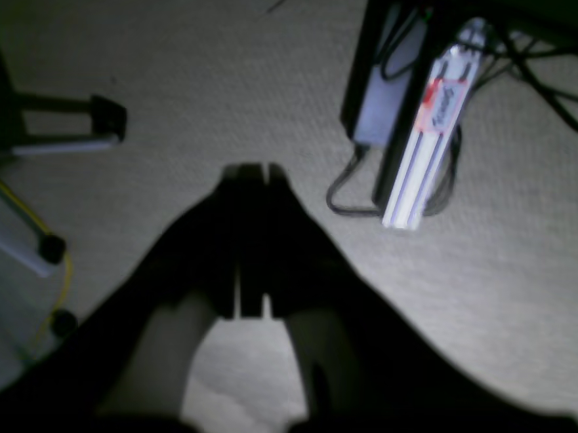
Operator: What's the camera's distance to the point at 542,238? (Unit: metres) A rough figure will do.
Robot: 0.86 m
Operator: Give me the range from the camera to the point at 524,217. (Unit: metres) A rough figure will do.
Robot: 0.83 m
Operator: Depth reading at the point at 57,179? (Unit: metres) A rough figure will do.
Robot: 0.90 m
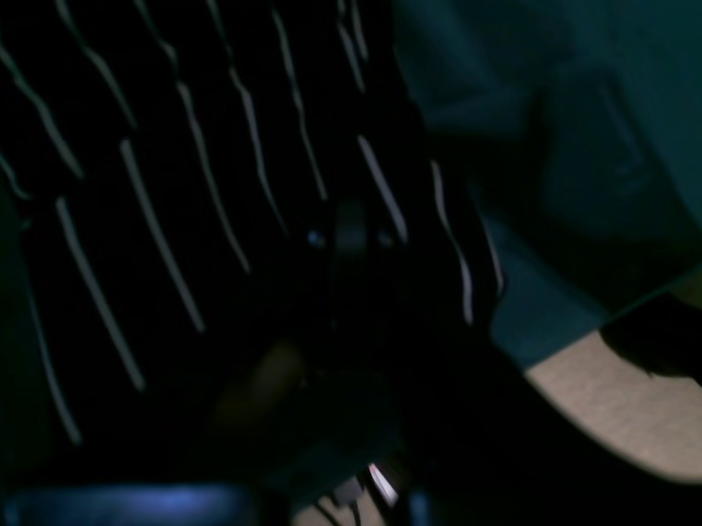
Operator: What's the camera's distance to the point at 490,45? (Unit: metres) A rough figure will do.
Robot: 0.24 m
Operator: Give me the range from the camera to the point at 590,420. (Unit: metres) A rough figure will do.
Robot: 1.03 m
Operator: Depth reading at the point at 621,42? (Unit: metres) A rough figure will do.
Robot: 0.26 m
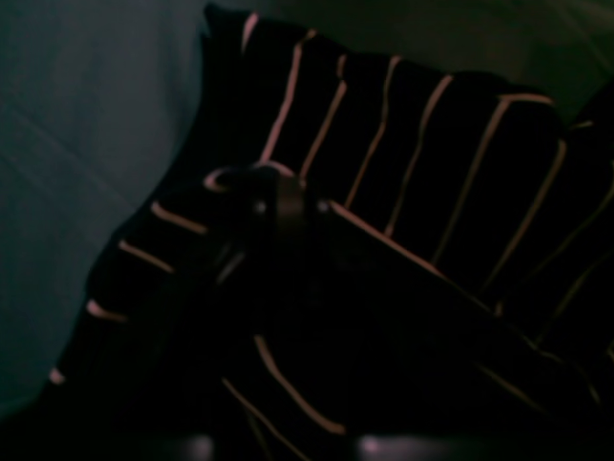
Operator: What's the camera's distance to the point at 26,68? (Unit: metres) A rough figure will do.
Robot: 0.17 m
Operator: Give me the range from the camera to the point at 12,284. (Unit: metres) A rough figure will do.
Robot: 0.15 m
Operator: Depth reading at the point at 33,59? (Unit: metres) A rough figure will do.
Robot: 0.17 m
